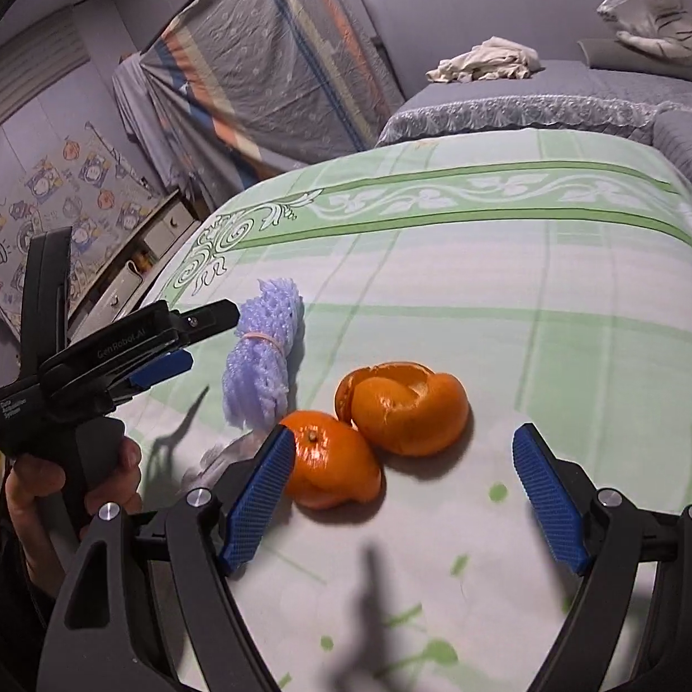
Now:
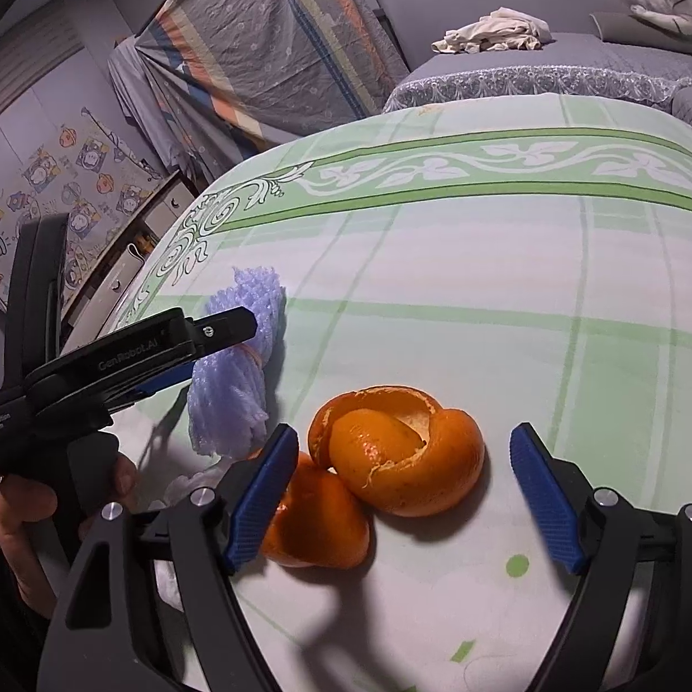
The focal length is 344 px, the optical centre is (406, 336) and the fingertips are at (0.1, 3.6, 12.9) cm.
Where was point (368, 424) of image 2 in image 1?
[381, 386]
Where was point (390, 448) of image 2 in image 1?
[399, 399]
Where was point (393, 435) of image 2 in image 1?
[401, 392]
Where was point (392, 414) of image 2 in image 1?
[399, 381]
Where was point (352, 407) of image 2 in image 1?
[368, 376]
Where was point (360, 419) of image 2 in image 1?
[375, 383]
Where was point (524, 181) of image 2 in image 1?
[502, 209]
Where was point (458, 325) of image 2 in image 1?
[447, 319]
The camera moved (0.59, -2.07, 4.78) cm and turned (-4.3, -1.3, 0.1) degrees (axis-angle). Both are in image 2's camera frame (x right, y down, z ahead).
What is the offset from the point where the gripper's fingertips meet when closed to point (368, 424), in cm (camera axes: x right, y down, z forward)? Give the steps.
In image 1: (381, 386)
Lens distortion: small
Corrected for the turn = (381, 386) rotated by (4.3, 1.3, -0.1) degrees = (389, 360)
Disparity in y = 360 - 424 = -64 px
Pixels from centre = 360 - 336 = 24 px
Depth = (focal length * move down - pixels from centre * move ahead) / disparity = (344 * (-2.07) - 24 * 4.78) / (-64) = (-712.08 - 114.72) / (-64) = -826.8 / (-64) = 12.9 cm
Right of the camera = (x - centre x) * depth / focal length = (368 - 406) * 12.9 / 344 = -1.4 cm
Down from the camera = (y - centre y) * depth / focal length = (424 - 336) * 12.9 / 344 = 3.3 cm
Offset = (right, down, depth) - fingertips = (-1.4, 3.3, 12.9) - (0.1, 3.6, 12.9) = (-1.5, -0.3, 0.0) cm
Would closing now pinch that exact spot? yes
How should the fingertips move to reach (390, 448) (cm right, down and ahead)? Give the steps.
In image 1: (399, 399)
Lens distortion: small
Corrected for the turn = (399, 399) rotated by (4.3, 1.3, -0.1) degrees = (407, 373)
Disparity in y = 373 - 448 = -75 px
Pixels from centre = 373 - 336 = 37 px
Depth = (focal length * move down - pixels from centre * move ahead) / disparity = (344 * (-2.07) - 37 * 4.78) / (-75) = (-712.08 - 176.86) / (-75) = -888.94 / (-75) = 11.9 cm
Right of the camera = (x - centre x) * depth / focal length = (390 - 406) * 11.9 / 344 = -0.6 cm
Down from the camera = (y - centre y) * depth / focal length = (448 - 336) * 11.9 / 344 = 3.9 cm
Offset = (right, down, depth) - fingertips = (-0.6, 3.9, 11.9) - (0.1, 3.6, 12.9) = (-0.7, 0.3, -1.0) cm
Would closing now pinch that exact spot? yes
